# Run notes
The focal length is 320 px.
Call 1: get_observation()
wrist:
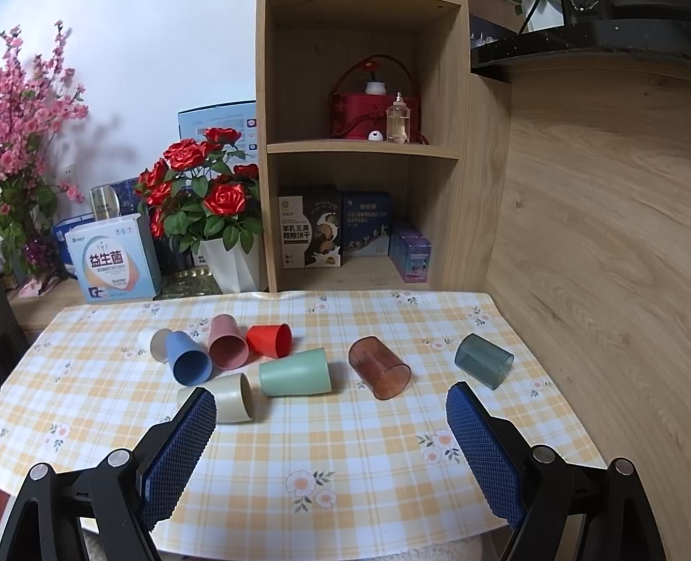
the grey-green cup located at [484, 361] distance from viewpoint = 50 centimetres
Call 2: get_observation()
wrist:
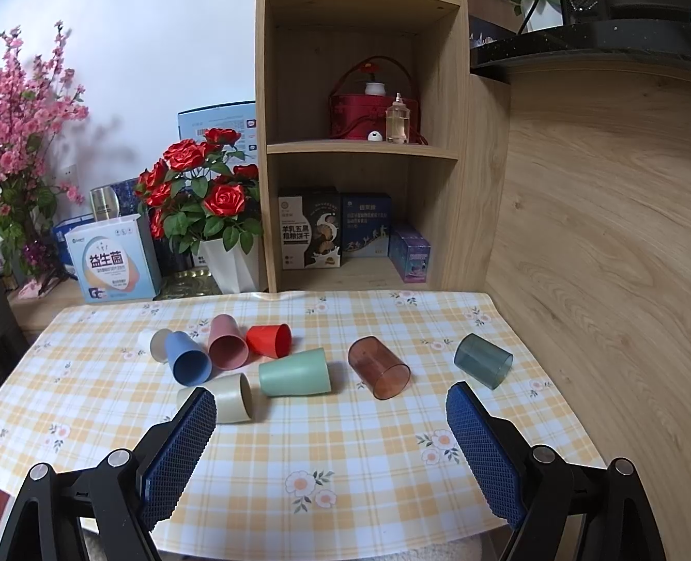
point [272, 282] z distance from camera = 73 centimetres
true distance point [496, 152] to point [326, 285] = 56 centimetres
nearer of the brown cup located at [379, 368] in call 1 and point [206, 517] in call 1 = point [206, 517] in call 1
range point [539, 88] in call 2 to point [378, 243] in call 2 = 69 centimetres
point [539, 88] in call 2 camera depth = 48 centimetres
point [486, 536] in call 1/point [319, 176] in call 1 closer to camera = point [486, 536] in call 1
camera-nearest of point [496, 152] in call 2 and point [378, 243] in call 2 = point [496, 152] in call 2
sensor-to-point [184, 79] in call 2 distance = 78 centimetres
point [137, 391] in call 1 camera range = 46 centimetres
